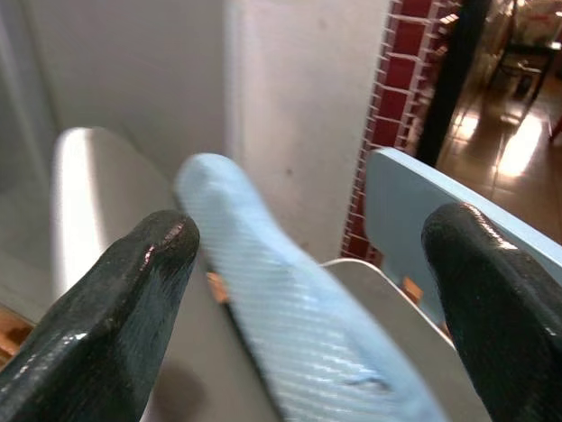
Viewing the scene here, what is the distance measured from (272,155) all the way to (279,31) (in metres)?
0.259

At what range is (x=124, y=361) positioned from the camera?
0.064 m

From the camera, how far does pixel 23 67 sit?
42.2 cm

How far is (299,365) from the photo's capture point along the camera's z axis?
21.4 centimetres

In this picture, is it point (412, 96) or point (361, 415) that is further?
point (412, 96)

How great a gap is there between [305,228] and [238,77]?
1.217ft

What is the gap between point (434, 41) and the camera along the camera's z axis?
55.1 centimetres

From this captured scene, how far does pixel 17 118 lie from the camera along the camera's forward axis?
1.421ft

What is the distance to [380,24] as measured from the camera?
1.821 feet

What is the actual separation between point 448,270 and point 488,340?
0.018 m

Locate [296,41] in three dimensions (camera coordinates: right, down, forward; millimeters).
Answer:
(28, -305, 652)

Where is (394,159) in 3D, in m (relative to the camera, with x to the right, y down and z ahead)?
(0.167, -0.076, 0.535)

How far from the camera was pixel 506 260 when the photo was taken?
0.071 m

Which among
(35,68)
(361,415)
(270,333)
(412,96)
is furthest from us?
(412,96)

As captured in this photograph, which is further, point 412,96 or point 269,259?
point 412,96

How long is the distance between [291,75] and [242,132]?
0.200m

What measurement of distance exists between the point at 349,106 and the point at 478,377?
62.1 centimetres

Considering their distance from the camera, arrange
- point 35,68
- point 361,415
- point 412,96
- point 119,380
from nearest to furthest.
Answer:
1. point 119,380
2. point 361,415
3. point 35,68
4. point 412,96

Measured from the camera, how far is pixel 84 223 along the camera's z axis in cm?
21.6

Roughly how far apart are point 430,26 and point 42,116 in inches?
21.24

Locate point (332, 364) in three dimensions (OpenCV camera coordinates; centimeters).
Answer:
(2.9, 8.5, 20.2)

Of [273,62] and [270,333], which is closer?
[270,333]

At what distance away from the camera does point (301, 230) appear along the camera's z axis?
2.882ft
